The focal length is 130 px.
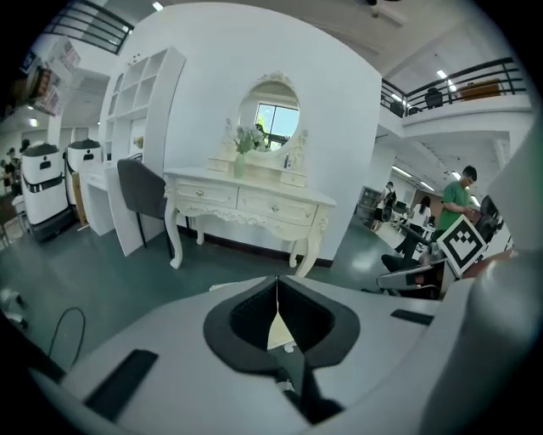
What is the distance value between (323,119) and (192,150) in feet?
3.57

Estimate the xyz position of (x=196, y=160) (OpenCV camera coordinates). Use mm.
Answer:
(-653, -465, 927)

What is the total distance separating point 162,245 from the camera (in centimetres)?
96.9

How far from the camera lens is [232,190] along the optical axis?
609 millimetres

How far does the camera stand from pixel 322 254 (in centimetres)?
120.1

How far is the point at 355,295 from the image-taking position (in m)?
0.07

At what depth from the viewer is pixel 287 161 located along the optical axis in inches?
31.92

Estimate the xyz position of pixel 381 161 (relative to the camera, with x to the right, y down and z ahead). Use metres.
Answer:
(2.899, -1.449, 2.700)

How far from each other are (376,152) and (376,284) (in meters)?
3.27

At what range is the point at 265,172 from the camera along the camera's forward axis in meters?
0.87

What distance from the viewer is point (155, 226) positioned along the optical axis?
3.310ft

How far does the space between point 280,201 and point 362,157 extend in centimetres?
86.6

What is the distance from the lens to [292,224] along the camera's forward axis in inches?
24.81

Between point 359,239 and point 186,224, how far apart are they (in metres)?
2.66

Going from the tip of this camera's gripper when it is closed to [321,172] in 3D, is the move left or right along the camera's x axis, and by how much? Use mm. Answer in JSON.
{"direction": "right", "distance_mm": 358}

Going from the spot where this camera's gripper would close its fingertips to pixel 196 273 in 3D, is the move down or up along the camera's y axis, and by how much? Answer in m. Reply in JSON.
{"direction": "down", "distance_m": 0.410}

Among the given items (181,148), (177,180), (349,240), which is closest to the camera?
(177,180)

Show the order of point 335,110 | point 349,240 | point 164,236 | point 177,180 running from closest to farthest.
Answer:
point 177,180 → point 335,110 → point 164,236 → point 349,240

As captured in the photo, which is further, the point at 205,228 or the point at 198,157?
the point at 205,228

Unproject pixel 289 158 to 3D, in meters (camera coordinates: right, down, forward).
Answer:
(0.104, -0.382, 0.809)

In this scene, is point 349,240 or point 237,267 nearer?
point 237,267

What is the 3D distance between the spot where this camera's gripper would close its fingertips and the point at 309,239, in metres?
0.58

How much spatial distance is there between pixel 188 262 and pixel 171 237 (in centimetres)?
33.9

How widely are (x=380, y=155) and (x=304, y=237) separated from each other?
3776mm

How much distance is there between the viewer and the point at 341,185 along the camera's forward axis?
96.5 centimetres

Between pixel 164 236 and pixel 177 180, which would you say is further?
pixel 164 236

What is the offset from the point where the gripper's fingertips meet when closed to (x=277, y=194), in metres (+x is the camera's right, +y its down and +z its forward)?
(0.010, -0.153, 0.483)
